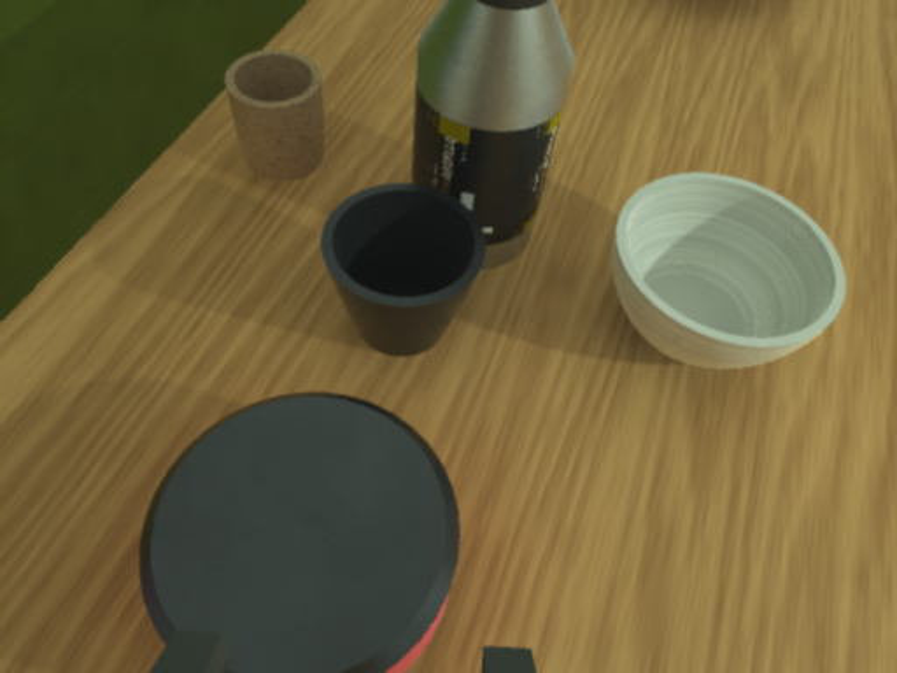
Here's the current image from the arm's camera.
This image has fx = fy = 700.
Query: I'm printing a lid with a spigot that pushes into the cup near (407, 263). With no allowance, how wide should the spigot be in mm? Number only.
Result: 48
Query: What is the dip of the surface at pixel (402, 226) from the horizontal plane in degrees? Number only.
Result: 78
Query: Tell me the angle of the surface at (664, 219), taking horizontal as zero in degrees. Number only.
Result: 68
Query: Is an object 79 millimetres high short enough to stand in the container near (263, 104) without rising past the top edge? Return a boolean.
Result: false
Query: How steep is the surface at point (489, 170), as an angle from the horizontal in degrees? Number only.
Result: 90
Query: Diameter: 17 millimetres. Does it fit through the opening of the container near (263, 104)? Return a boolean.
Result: true
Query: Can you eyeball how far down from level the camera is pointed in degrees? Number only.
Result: 55
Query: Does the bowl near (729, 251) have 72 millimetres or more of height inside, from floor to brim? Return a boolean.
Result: false
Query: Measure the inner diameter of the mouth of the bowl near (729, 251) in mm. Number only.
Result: 74
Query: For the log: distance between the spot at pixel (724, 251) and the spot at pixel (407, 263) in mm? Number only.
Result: 128
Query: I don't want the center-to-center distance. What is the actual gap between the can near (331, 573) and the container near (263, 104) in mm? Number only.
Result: 124
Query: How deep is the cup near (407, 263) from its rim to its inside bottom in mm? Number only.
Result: 41
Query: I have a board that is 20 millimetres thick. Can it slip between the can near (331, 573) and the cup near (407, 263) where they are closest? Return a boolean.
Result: true
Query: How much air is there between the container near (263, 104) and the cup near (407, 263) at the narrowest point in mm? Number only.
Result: 59
